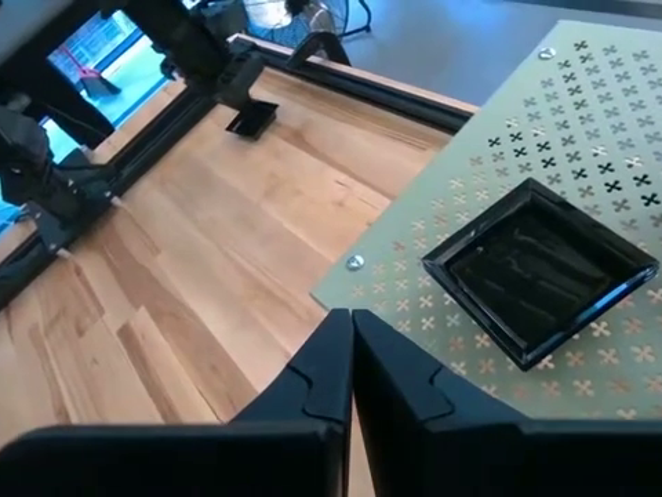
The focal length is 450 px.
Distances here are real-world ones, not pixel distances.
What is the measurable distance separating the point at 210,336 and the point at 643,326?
0.376 meters

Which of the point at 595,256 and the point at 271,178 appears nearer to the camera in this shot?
the point at 595,256

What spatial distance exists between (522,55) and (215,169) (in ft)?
5.214

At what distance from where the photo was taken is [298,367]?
7.3 centimetres

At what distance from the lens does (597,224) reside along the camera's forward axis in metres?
0.181

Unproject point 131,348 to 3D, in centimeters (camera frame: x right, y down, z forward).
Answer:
(-22.2, 11.2, 48.8)

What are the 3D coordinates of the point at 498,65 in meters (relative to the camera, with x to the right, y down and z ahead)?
(0.655, -0.716, 1.777)

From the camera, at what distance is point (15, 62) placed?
2.868ft

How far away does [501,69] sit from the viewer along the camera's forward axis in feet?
5.760

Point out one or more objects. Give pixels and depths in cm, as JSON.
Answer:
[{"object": "green stand", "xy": [636, 166], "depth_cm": 21.1}]

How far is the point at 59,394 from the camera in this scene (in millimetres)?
494

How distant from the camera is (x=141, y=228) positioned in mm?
603

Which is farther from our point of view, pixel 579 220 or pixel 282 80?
pixel 282 80

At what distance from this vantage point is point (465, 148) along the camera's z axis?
0.844ft

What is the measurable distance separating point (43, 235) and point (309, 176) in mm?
424

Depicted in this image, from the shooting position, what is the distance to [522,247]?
0.640ft

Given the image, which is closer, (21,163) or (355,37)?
(21,163)

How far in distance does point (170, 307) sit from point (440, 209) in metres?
0.363
